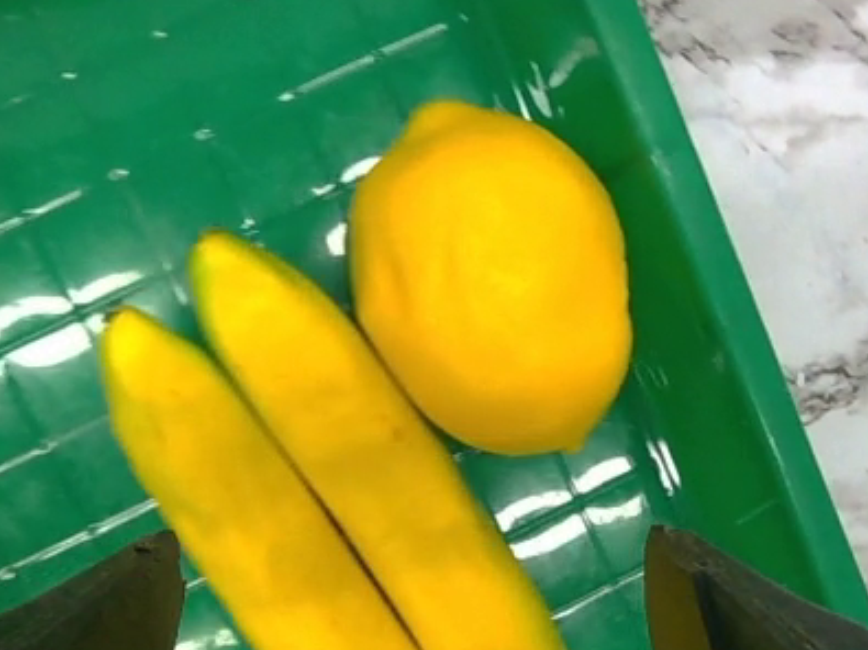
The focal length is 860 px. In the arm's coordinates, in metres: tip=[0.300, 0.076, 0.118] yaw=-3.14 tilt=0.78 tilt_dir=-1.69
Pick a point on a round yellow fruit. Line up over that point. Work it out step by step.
Round yellow fruit: at (491, 284)
Going straight down, the gripper lands at: (399, 495)
Gap right in the picture ≈ 0.020 m
Gap up in the picture ≈ 0.049 m
Picture right, in the arm's axes = (cos(yaw), sin(yaw)) = (cos(-3.14), sin(-3.14)) = (-1.000, -0.002)
Picture up, in the arm's axes = (-sin(yaw), cos(yaw)) = (0.002, -1.000)
Move = gap right × picture right + gap up × picture up = 0.020 × (-1.000, -0.002) + 0.049 × (0.002, -1.000) = (-0.020, -0.049) m
Target = tip + move = (0.300, 0.076) + (-0.020, -0.049) = (0.280, 0.027) m
Length of the move = √((-0.020)² + (-0.049)²) = 0.053 m
Lined up before the move (within 0.02 m)? 0.053 ≥ 0.02, so no
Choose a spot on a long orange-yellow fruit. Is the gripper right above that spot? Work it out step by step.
Long orange-yellow fruit: at (308, 372)
Going straight down, the gripper lands at: (399, 495)
Gap right in the picture ≈ -0.020 m
Gap up in the picture ≈ 0.031 m
Picture right, in the arm's axes = (cos(yaw), sin(yaw)) = (cos(-3.14), sin(-3.14)) = (-1.000, -0.002)
Picture up, in the arm's axes = (-sin(yaw), cos(yaw)) = (0.002, -1.000)
Move = gap right × picture right + gap up × picture up = -0.020 × (-1.000, -0.002) + 0.031 × (0.002, -1.000) = (0.020, -0.031) m
Target = tip + move = (0.300, 0.076) + (0.020, -0.031) = (0.320, 0.045) m
Length of the move = √(0.020² + (-0.031)²) = 0.037 m
Lined up (within 0.02 m)? 0.037 ≥ 0.02, so no
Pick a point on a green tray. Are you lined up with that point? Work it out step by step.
Green tray: at (7, 152)
Going straight down, the gripper lands at: (399, 495)
Gap right in the picture ≈ -0.099 m
Gap up in the picture ≈ 0.090 m
Picture right, in the arm's axes = (cos(yaw), sin(yaw)) = (cos(-3.14), sin(-3.14)) = (-1.000, -0.002)
Picture up, in the arm's axes = (-sin(yaw), cos(yaw)) = (0.002, -1.000)
Move = gap right × picture right + gap up × picture up = -0.099 × (-1.000, -0.002) + 0.090 × (0.002, -1.000) = (0.099, -0.090) m
Target = tip + move = (0.300, 0.076) + (0.099, -0.090) = (0.399, -0.014) m
Length of the move = √(0.099² + (-0.090)²) = 0.134 m
Lined up (within 0.02 m)? 0.134 ≥ 0.02, so no
